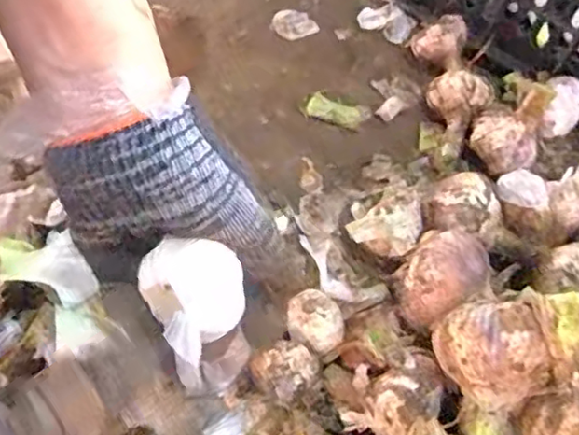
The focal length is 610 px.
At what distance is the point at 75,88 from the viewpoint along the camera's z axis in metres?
0.24

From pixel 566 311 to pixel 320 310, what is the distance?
0.503 ft

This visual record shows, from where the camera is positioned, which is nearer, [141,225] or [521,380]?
[141,225]

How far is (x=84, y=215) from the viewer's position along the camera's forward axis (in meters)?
0.26

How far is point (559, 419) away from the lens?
308 mm

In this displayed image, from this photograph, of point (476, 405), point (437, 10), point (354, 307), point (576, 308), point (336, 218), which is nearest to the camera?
point (576, 308)

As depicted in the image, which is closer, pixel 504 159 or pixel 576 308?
pixel 576 308

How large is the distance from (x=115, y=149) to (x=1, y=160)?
0.838ft

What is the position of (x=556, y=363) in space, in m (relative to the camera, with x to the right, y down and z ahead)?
(0.140, 0.077, 0.320)

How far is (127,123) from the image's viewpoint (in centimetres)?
24.2

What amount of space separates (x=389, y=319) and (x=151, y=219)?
208 mm

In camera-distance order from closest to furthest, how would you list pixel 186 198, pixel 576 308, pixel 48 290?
pixel 186 198, pixel 576 308, pixel 48 290

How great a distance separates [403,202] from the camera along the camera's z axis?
44.5 centimetres

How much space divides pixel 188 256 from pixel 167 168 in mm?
41

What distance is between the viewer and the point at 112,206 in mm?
251

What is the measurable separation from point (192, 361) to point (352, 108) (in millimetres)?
329

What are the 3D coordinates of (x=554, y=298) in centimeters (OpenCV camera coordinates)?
(13.4, 4.1, 30.9)

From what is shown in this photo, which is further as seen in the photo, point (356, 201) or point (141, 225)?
point (356, 201)

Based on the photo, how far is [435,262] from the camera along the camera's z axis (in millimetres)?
378

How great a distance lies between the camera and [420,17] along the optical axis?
1.932 ft

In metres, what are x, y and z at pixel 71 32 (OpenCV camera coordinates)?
(-0.083, -0.071, 0.233)

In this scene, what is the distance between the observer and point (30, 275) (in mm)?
372

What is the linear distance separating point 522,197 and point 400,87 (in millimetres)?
164
